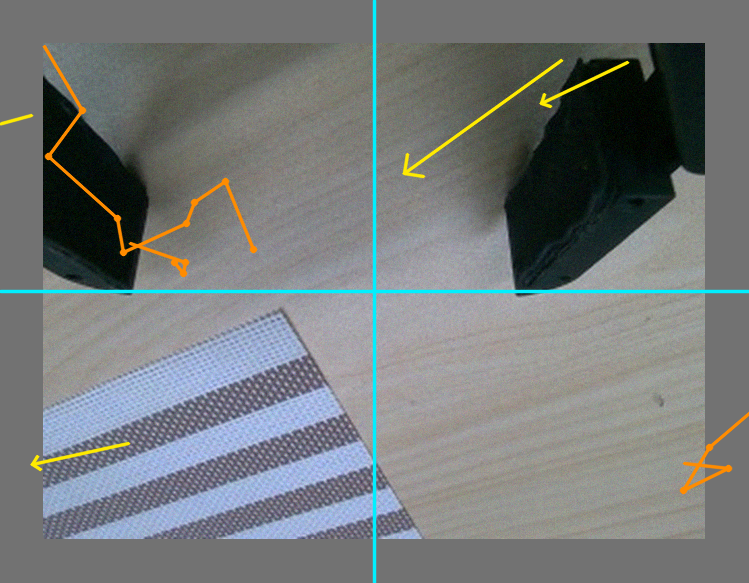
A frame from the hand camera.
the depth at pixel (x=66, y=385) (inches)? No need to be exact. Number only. 5
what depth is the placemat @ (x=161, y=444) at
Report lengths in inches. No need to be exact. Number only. 5
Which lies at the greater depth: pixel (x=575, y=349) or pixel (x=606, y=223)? pixel (x=575, y=349)
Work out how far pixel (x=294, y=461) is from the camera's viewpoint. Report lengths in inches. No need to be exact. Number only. 5
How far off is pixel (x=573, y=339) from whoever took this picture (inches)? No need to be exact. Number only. 5
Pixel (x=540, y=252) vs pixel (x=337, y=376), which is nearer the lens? pixel (x=540, y=252)
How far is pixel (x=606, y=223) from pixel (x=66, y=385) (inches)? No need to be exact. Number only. 6
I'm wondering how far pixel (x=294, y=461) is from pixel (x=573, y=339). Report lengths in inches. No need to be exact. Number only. 4
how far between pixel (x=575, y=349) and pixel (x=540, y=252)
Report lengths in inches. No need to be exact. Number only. 2
